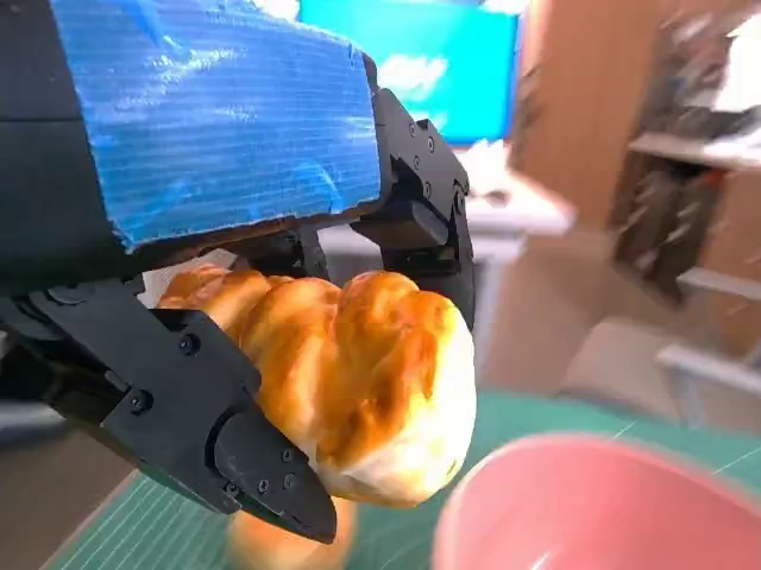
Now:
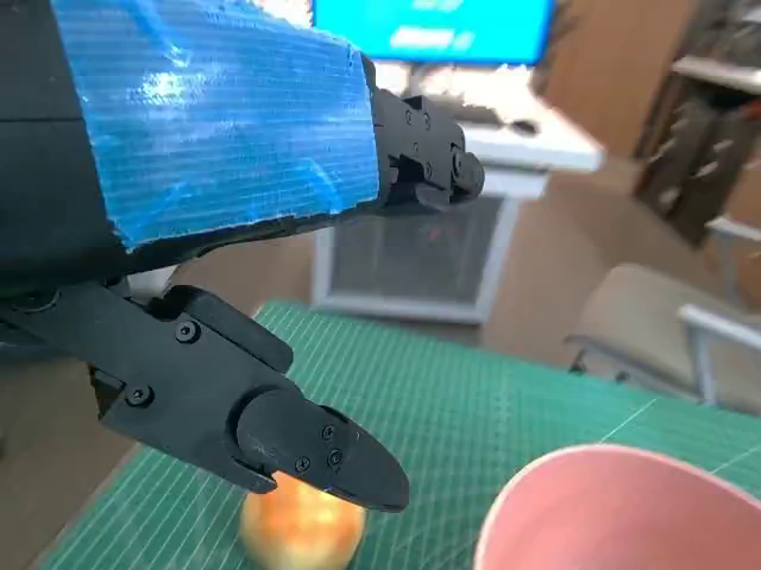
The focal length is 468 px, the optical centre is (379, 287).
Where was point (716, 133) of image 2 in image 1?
[678, 202]
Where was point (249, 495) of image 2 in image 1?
[234, 508]
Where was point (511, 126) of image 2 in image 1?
[485, 197]
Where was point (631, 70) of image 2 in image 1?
[596, 149]
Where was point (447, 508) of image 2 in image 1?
[429, 524]
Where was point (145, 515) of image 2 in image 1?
[132, 538]
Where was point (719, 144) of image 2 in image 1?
[683, 211]
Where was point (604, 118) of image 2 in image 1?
[576, 192]
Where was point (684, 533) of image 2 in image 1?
[651, 524]
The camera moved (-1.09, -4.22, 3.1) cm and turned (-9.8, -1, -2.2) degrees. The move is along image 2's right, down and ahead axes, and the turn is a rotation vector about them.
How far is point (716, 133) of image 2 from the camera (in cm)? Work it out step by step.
In image 1: (678, 202)
Lens distortion: small
Corrected for the turn = (678, 202) rotated by (9.8, 1, 2.2) degrees = (709, 127)
Disparity in x = 709 − 716 = -7 px, too small to triangulate
Depth by eye ≈ 250.3 cm
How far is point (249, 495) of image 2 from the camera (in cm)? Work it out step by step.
In image 1: (234, 508)
Lens distortion: small
Corrected for the turn = (234, 508) rotated by (9.8, 1, 2.2) degrees = (245, 411)
Disparity in y = 411 − 495 = -84 px
Pixels from centre = 411 − 287 = 124 px
Depth = (focal length × move down − pixels from centre × move ahead) ÷ disparity = (468 × (-4.22) − 124 × 3.1) ÷ (-84) = (-1974.96 − 384.4) ÷ (-84) = -2359.36 ÷ (-84) = 28.1 cm
